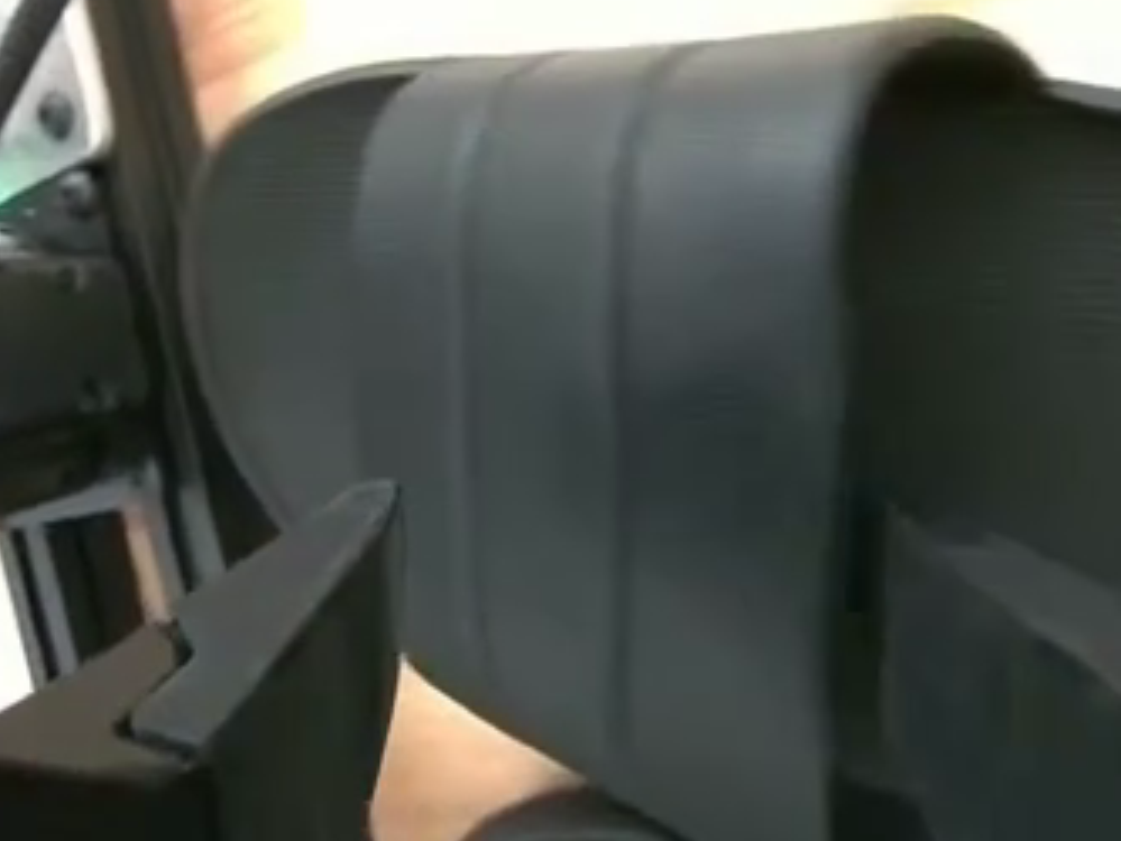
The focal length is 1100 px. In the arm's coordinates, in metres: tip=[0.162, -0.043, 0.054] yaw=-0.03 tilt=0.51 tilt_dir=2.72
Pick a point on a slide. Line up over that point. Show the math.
Slide: pixel (725, 398)
Spot straight below the gripper: (655, 512)
Error right in the image ~ 0.009 m
Error up in the image ~ 0.013 m
Image right, in the arm's axes = (cos(yaw), sin(yaw)) = (cos(-0.03), sin(-0.03)) = (1.000, -0.030)
Image up, in the arm's axes = (-sin(yaw), cos(yaw)) = (0.030, 1.000)
Move = error right * image right + error up * image up = 0.009 * (1.000, -0.030) + 0.013 * (0.030, 1.000) = (0.009, 0.013) m
Goal = tip + move = (0.162, -0.043) + (0.009, 0.013) = (0.171, -0.030) m
Length of the move = sqrt(0.009**2 + 0.013**2) = 0.016 m
Lined up before the move (within 0.02 m)? 0.016 < 0.02, so yes
